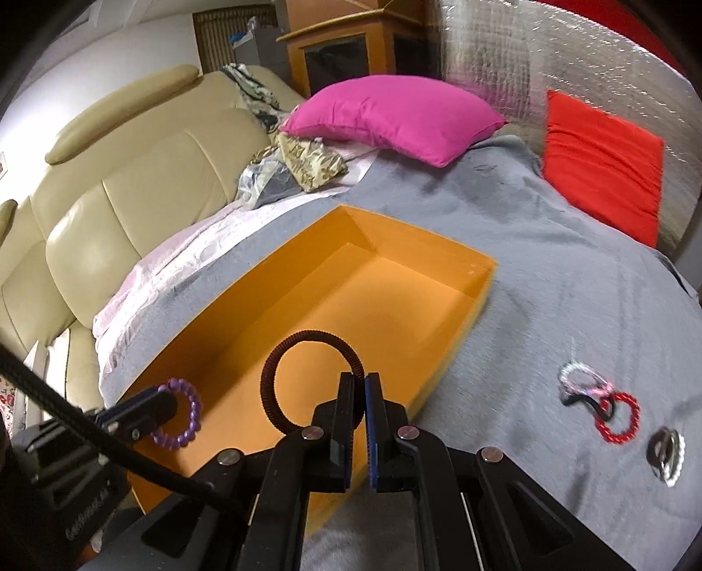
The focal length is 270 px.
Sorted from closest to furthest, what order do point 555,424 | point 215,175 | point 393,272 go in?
point 555,424, point 393,272, point 215,175

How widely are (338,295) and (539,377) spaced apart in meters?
0.228

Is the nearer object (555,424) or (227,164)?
(555,424)

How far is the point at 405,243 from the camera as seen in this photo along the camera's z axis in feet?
0.955

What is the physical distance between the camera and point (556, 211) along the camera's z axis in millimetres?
372

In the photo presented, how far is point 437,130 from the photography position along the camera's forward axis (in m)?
0.331

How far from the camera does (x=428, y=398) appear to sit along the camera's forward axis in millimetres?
218

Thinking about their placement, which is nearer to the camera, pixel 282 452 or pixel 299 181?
pixel 282 452

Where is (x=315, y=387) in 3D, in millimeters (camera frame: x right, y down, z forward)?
(-35, 68, 231)

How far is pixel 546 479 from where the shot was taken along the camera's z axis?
5.77 inches

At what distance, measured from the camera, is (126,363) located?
28.7 cm

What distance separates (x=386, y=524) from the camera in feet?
0.501

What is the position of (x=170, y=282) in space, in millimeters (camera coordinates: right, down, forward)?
(-304, -45, 369)

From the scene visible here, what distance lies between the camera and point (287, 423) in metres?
0.105

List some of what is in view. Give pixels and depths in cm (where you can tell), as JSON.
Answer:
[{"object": "dark coiled band", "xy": [306, 377]}, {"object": "red bracelet", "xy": [617, 417]}, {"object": "grey cloth", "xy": [548, 272], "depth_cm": 29.1}, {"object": "pale bracelet", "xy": [578, 377]}, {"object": "black band", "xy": [594, 406]}]

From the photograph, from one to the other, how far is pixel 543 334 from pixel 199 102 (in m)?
0.916

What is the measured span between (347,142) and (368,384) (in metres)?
0.557

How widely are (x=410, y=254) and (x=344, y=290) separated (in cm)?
8.5
